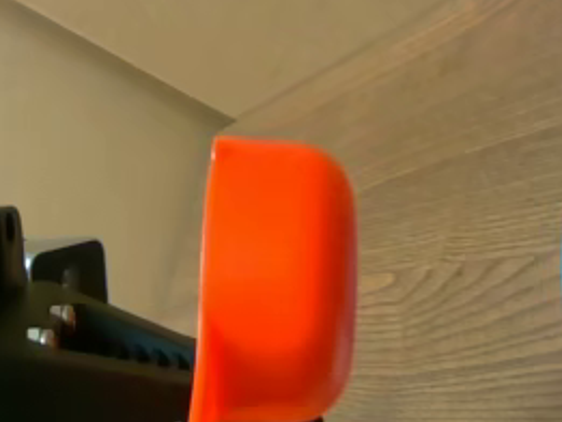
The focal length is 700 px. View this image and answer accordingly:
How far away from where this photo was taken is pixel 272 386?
107 millimetres

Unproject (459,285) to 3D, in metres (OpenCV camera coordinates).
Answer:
(0.121, 0.051, 0.477)

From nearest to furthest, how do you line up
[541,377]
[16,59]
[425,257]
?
[541,377] < [425,257] < [16,59]

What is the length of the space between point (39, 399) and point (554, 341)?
33.7cm

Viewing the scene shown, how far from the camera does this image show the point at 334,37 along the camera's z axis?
72.2 centimetres

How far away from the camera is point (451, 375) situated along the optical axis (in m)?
0.449

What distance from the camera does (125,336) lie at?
17.0 cm

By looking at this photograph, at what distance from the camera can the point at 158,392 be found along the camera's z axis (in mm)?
137

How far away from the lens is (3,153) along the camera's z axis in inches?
31.42

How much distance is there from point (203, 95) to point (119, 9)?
6.72 inches

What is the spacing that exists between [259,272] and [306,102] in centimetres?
70.3

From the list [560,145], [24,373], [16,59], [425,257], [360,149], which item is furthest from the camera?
[16,59]

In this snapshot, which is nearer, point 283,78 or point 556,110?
point 556,110

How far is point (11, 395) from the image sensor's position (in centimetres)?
12.4

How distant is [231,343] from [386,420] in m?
0.408

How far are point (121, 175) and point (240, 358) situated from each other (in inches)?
31.44

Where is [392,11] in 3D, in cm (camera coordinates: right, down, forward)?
(10.2, -18.0, 66.1)

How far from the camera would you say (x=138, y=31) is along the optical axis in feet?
2.598

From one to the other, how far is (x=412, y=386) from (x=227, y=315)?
0.400m

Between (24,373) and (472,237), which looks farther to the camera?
(472,237)

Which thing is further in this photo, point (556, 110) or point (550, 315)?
point (556, 110)

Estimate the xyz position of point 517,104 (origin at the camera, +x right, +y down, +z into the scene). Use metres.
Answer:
(0.164, -0.073, 0.501)

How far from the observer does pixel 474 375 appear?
1.423 feet
